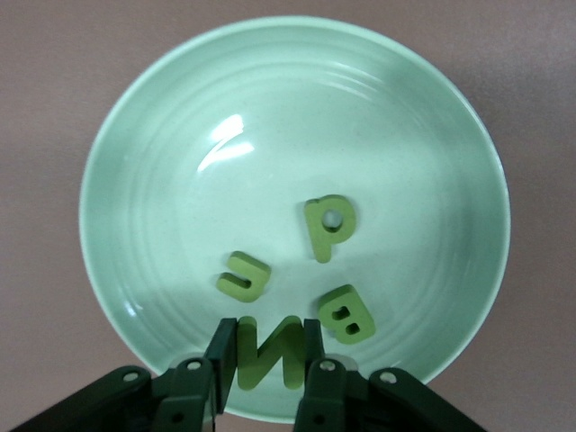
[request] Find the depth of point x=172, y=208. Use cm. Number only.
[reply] 18.3
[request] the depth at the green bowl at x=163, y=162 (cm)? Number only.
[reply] 17.4
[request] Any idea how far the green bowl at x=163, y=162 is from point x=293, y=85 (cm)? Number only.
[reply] 7.5
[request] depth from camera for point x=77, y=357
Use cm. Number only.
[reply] 22.1
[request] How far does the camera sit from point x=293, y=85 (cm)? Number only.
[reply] 16.2
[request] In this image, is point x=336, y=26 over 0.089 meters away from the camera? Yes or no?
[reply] yes
